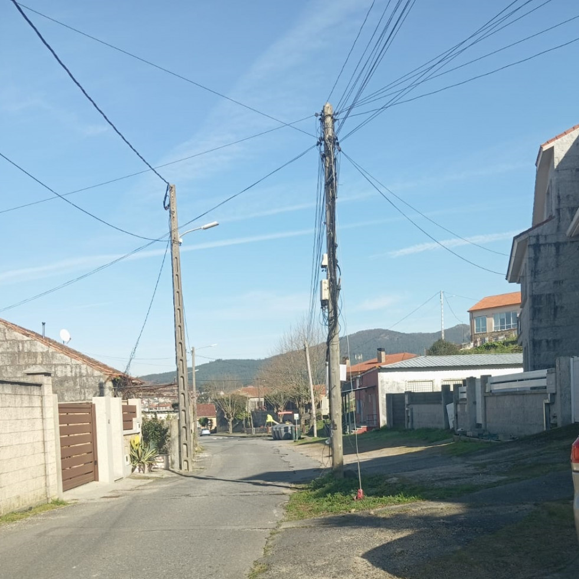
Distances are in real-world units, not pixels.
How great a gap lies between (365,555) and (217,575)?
1.60 meters

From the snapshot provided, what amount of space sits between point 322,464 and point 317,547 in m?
14.3

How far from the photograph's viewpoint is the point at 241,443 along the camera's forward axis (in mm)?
52906

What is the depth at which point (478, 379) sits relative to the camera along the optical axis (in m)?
22.8

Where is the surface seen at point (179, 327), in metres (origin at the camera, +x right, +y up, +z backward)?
(-3.49, -1.20, -22.70)

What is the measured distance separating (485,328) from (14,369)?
61465 millimetres

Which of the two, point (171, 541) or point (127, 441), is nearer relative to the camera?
point (171, 541)

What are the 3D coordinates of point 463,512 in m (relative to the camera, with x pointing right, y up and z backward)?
(2.29, -2.93, -9.41)

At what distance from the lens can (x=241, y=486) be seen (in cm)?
1744

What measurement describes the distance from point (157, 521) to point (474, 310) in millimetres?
72248

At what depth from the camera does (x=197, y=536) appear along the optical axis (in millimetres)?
9758

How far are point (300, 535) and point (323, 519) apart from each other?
1.44 m

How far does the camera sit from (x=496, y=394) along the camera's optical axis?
21.2 meters

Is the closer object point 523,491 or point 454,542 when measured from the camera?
point 454,542

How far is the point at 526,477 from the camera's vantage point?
11617 millimetres

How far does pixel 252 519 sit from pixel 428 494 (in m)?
2.81

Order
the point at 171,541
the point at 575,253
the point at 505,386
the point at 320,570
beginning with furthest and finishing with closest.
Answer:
the point at 575,253 > the point at 505,386 > the point at 171,541 > the point at 320,570

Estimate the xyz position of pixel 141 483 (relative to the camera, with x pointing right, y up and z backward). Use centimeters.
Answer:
(-406, -532, -1962)

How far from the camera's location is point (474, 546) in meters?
7.39

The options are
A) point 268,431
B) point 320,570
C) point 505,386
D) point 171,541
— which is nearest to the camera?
point 320,570

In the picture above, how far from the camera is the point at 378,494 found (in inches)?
481

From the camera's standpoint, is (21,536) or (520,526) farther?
(21,536)

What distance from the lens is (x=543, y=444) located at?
15211mm
